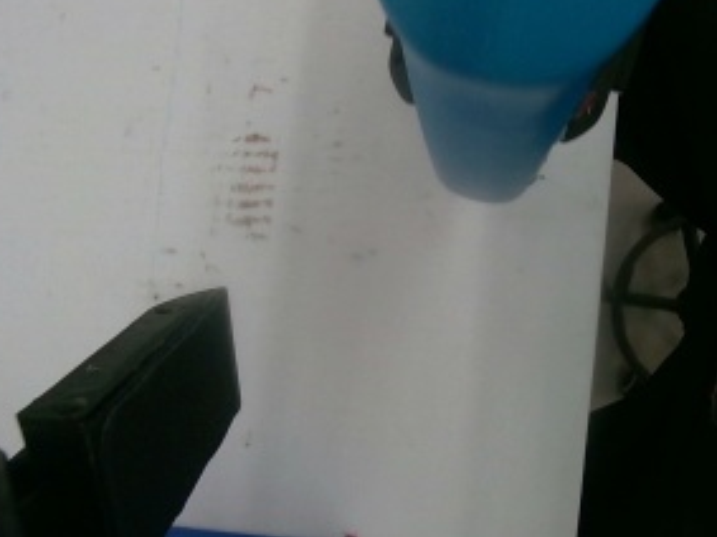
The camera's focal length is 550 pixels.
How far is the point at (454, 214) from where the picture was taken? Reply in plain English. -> The depth is 0.365m.
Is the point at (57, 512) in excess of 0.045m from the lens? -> yes
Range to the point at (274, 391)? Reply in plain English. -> 0.371m or so.
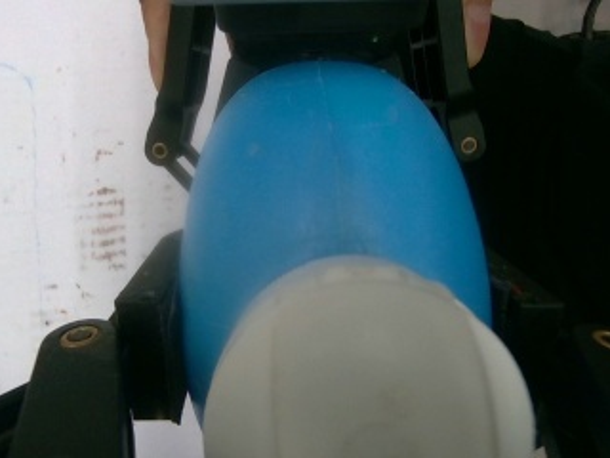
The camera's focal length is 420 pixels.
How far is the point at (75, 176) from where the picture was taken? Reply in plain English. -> The depth is 0.349m.
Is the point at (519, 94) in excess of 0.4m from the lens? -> yes
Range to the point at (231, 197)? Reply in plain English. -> 0.066m or so.
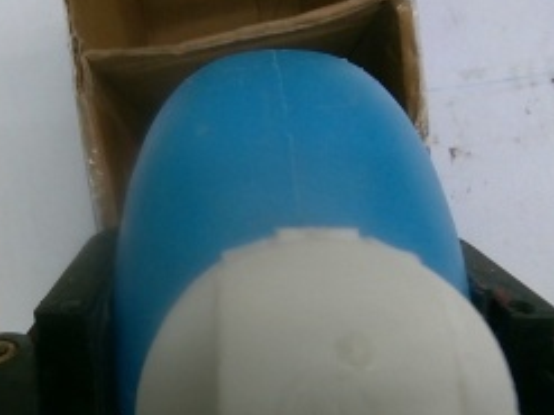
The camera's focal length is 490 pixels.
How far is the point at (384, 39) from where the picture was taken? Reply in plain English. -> The depth is 0.157m.
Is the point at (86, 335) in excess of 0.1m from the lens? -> no
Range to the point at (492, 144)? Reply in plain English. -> 0.320m or so.
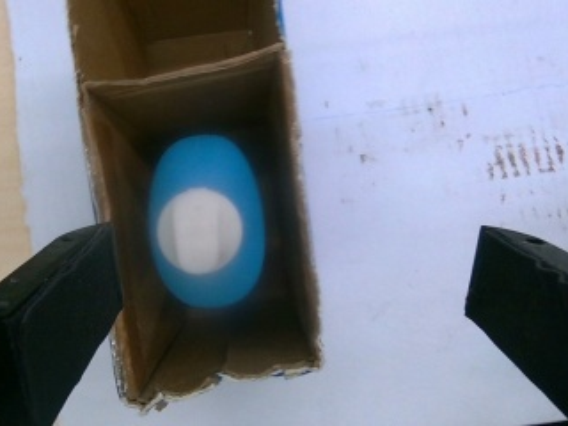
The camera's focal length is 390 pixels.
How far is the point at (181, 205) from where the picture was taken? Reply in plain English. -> The depth is 0.146m.
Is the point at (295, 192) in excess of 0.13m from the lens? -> yes
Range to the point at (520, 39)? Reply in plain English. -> 0.369m or so.
